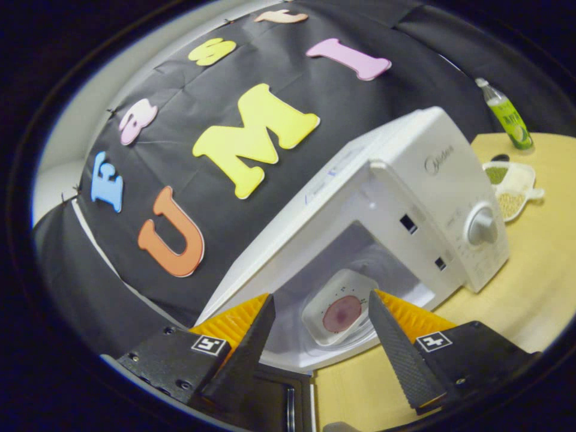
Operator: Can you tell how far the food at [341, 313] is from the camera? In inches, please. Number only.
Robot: 11.4
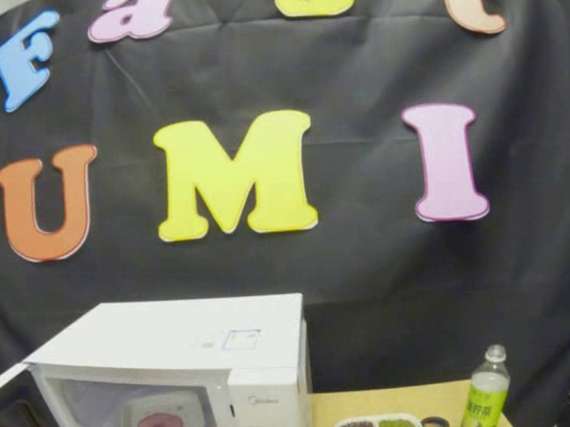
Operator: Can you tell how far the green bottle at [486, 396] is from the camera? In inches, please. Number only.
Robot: 16.7
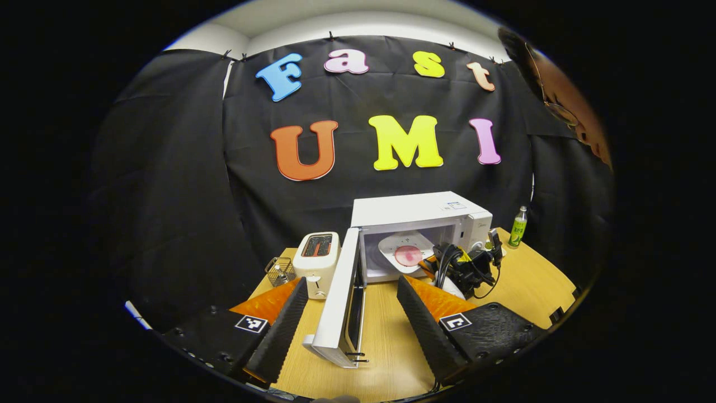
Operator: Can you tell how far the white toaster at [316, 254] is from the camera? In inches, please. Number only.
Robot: 18.0
